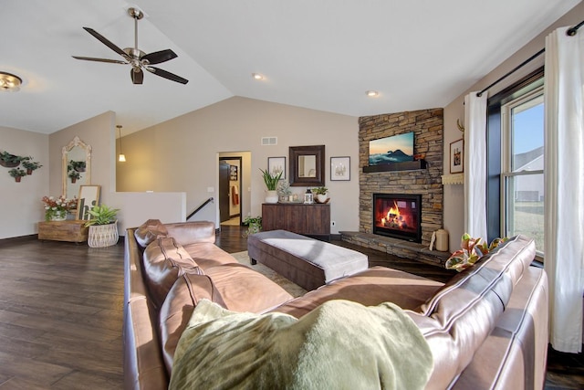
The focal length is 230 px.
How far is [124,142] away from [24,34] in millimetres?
3860

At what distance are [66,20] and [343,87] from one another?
148 inches

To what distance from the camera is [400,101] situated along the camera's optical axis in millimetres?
3900

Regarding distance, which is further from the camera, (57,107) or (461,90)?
(57,107)

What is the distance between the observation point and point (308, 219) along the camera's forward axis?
501 centimetres

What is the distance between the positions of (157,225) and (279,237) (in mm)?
1501

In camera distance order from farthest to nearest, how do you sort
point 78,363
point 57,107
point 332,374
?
point 57,107 → point 78,363 → point 332,374

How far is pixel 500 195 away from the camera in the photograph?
2.71 m

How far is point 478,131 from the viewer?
2715mm

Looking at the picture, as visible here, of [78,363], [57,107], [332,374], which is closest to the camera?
[332,374]

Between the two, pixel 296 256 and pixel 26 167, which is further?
pixel 26 167

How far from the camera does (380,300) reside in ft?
4.61

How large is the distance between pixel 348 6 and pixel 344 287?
244cm

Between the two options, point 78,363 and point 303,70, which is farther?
point 303,70

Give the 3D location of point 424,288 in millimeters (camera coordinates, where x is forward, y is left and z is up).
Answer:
(1583, -905, -635)

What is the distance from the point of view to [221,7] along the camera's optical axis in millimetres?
2547

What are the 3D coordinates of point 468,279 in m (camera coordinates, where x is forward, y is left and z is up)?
(0.90, -0.68, -0.32)

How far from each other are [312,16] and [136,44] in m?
2.33

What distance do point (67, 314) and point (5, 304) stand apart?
779 mm

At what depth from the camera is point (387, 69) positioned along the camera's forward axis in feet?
9.95

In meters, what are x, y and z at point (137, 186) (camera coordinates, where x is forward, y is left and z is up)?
(6.47, 4.31, 0.23)

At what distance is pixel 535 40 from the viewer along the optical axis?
2.08m

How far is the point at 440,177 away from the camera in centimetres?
372
